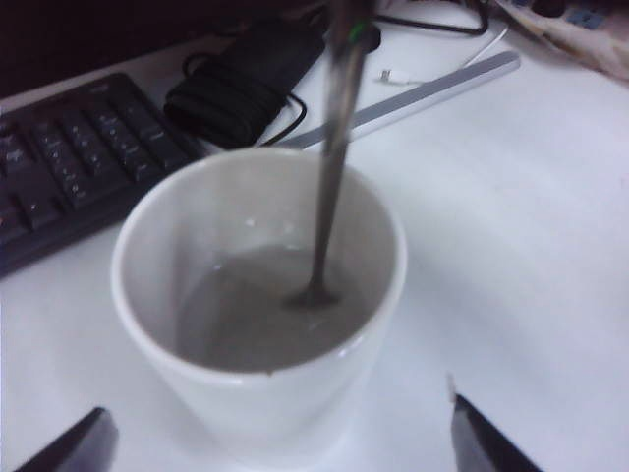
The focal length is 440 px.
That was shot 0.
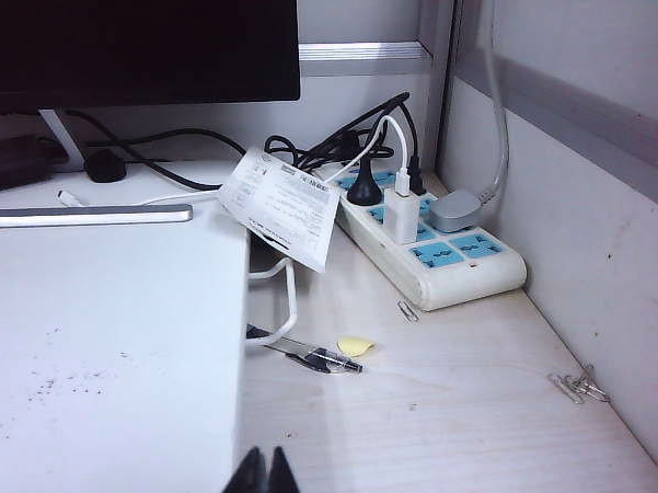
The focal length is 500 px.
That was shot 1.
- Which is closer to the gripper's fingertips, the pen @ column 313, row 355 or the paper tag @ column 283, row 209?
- the pen
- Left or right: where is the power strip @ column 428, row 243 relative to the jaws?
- right
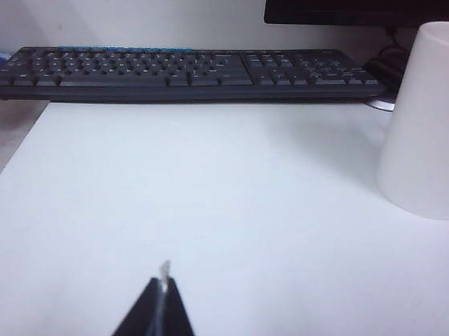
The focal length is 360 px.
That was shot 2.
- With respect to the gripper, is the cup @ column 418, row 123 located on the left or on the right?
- right
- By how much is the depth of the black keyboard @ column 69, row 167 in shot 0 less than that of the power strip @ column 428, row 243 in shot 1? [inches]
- 6.0 in
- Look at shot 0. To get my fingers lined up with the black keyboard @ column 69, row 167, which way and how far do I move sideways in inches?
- 6.1 in left
